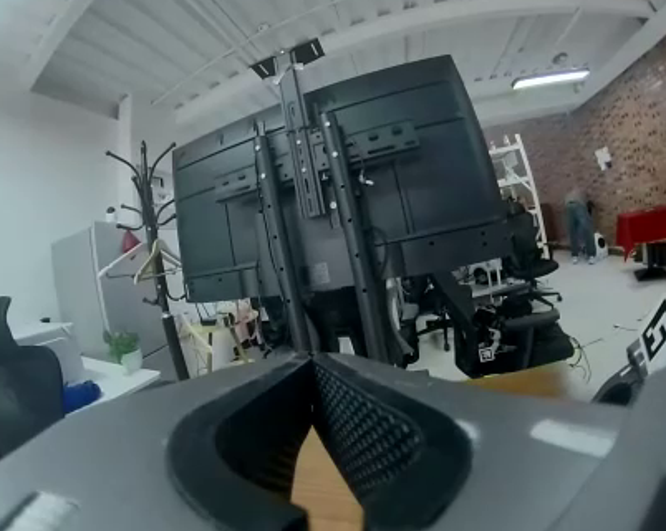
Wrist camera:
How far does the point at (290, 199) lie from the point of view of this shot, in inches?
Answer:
28.7
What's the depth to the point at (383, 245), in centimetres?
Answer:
70.9
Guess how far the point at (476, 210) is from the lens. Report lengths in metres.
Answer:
0.644
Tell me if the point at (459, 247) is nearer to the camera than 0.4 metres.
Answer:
No
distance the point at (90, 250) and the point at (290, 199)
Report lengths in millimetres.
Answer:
1204
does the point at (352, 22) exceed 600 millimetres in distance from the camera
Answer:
Yes
